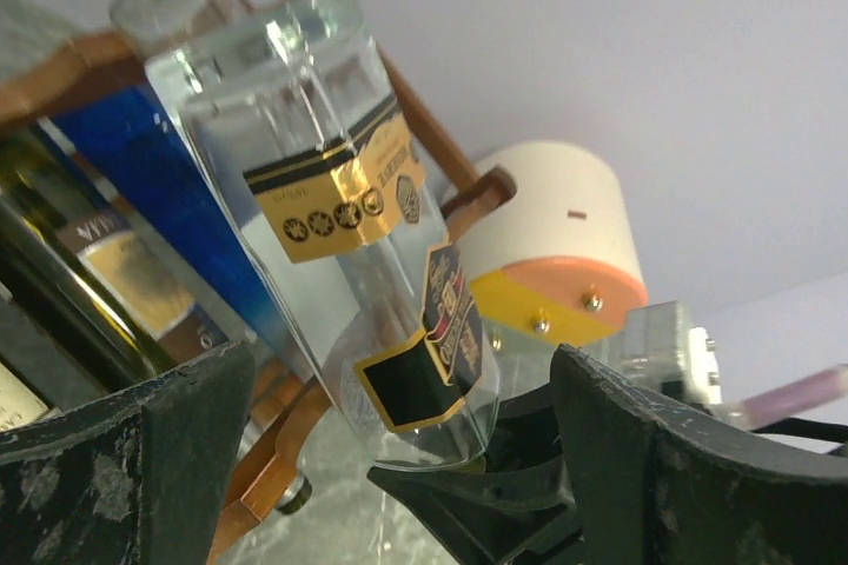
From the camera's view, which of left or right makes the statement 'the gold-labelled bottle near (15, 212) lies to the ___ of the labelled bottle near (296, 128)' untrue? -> right
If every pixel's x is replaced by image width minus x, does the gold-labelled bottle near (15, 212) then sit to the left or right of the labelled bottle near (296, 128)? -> right
